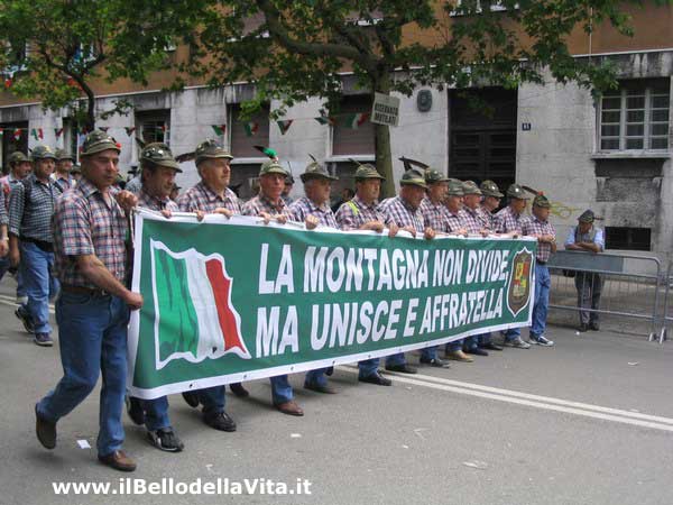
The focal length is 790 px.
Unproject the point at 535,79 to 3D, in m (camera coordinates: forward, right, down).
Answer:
(12.88, 3.23, -2.81)

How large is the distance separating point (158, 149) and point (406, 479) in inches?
104

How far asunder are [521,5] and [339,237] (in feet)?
17.5

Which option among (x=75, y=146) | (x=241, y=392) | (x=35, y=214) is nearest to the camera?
(x=241, y=392)

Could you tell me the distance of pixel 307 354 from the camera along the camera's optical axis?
6473 mm

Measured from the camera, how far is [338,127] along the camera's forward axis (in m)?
19.9

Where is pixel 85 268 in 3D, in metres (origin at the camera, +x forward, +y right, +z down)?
(4.38, -1.38, 0.09)

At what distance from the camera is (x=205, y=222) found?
18.1ft

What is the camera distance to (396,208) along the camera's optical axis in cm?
795

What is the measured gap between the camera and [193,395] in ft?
20.2

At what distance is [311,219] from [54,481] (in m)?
2.89

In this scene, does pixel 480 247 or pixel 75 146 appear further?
pixel 75 146

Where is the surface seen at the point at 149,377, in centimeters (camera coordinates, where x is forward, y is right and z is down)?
(504, -119, 79)

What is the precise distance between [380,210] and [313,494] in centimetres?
385

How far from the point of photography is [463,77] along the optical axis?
12062mm

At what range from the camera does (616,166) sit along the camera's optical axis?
1628 centimetres

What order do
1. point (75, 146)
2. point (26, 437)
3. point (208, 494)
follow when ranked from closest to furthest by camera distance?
point (208, 494)
point (26, 437)
point (75, 146)

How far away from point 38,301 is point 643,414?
6.06 m

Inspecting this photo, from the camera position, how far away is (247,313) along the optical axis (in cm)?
585

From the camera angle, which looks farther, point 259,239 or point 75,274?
point 259,239

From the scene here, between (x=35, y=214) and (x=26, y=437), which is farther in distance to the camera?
(x=35, y=214)

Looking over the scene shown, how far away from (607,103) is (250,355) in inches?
510

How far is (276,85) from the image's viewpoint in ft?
48.2
